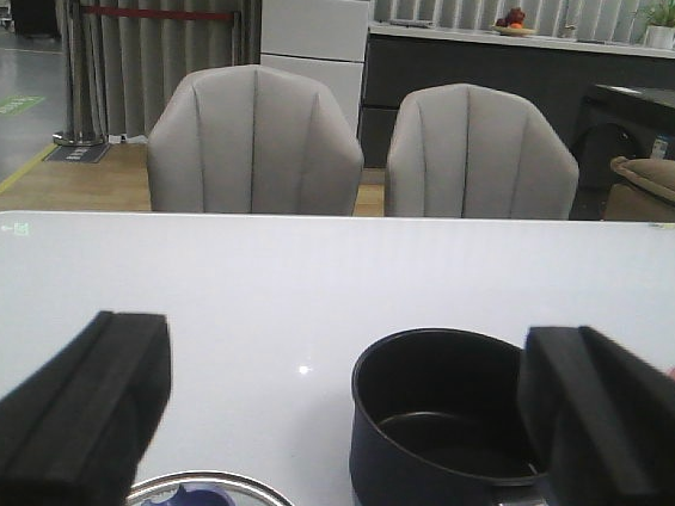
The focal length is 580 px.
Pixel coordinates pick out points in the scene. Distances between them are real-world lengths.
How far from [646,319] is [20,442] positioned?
0.80 m

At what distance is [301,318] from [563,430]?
1.947ft

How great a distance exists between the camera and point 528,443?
19.11 inches

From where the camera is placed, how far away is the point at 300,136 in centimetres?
141.4

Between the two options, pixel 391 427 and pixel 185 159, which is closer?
pixel 391 427

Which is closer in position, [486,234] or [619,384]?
[619,384]

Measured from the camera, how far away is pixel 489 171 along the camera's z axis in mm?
1485

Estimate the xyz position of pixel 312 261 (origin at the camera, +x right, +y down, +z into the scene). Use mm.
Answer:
(-35, 12, 817)

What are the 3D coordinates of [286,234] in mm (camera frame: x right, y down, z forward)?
(-78, -28, 894)

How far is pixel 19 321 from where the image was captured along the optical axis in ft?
2.06

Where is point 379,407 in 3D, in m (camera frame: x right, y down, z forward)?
(0.036, 0.132, 0.508)

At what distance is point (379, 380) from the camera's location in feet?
1.62

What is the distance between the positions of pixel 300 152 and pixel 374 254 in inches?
24.96

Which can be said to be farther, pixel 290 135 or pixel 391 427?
pixel 290 135

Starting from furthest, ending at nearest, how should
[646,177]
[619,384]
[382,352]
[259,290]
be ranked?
[646,177], [259,290], [382,352], [619,384]

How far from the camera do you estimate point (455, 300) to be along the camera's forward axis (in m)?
0.75

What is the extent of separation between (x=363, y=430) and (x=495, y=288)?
17.24 inches

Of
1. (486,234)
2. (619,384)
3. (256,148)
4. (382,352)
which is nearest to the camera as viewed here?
(619,384)

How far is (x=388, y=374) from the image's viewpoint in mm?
502

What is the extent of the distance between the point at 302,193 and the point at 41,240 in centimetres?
71.3

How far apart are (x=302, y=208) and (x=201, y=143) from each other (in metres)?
0.28

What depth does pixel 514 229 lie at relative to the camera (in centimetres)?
99.8

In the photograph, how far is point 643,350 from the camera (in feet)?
2.22
